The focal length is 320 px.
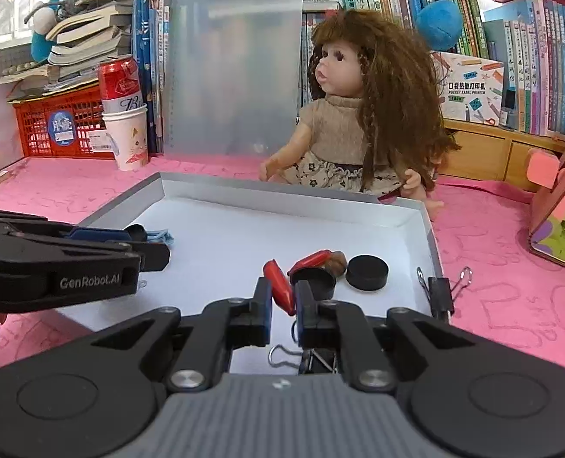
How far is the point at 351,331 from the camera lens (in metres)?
0.079

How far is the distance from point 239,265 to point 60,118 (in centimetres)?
56.9

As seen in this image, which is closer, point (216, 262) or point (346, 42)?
point (216, 262)

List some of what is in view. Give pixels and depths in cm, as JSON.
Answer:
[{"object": "black binder clip", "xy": [317, 359], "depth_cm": 17.5}]

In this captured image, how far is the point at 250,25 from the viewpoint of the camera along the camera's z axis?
1.357ft

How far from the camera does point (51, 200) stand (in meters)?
0.383

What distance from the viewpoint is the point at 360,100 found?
33.5 centimetres

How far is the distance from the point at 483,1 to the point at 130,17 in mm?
645

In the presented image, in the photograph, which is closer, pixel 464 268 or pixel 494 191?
pixel 464 268

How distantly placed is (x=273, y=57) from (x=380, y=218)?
288mm

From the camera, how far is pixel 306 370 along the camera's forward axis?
174 mm

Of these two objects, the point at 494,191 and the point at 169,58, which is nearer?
the point at 494,191

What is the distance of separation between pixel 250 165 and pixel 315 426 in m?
0.446

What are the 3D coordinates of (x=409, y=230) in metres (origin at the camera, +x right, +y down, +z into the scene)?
(0.125, 0.002, 0.300)

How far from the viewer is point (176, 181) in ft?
1.203

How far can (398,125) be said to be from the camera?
1.024ft

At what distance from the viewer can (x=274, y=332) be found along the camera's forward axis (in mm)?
207

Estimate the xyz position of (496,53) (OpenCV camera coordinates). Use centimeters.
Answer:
(33.1, -26.4, 35.9)
